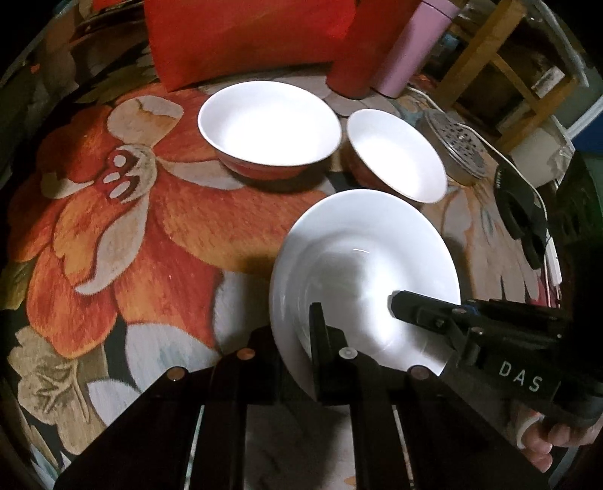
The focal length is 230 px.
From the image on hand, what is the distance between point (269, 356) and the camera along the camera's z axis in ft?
0.264

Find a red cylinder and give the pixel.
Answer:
(357, 49)

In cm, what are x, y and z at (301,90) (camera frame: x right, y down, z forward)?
(0.0, -14.4, 17.2)

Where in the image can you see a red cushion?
(245, 33)

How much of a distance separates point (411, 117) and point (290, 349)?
1.256ft

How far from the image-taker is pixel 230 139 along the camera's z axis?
0.565 feet

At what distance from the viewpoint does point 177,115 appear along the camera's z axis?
189mm

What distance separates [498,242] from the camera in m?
0.264

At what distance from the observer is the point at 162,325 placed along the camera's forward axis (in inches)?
5.13

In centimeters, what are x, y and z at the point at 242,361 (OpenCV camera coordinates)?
(-2.1, 3.9, 7.5)

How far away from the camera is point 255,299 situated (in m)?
0.154

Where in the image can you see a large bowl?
(270, 123)

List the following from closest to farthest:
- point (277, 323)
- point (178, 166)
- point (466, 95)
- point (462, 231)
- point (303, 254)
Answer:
point (277, 323) < point (303, 254) < point (178, 166) < point (462, 231) < point (466, 95)

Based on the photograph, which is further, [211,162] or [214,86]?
[214,86]

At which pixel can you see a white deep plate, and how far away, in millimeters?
(361, 259), 138 millimeters

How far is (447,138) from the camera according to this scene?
0.247m

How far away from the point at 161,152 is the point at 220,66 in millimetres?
134

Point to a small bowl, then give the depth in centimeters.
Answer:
[396,153], 21.2 centimeters

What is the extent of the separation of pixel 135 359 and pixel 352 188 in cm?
23.0

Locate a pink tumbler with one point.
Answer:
(410, 44)

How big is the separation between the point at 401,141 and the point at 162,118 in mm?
252

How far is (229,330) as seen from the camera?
0.142 m

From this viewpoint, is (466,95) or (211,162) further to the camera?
(466,95)
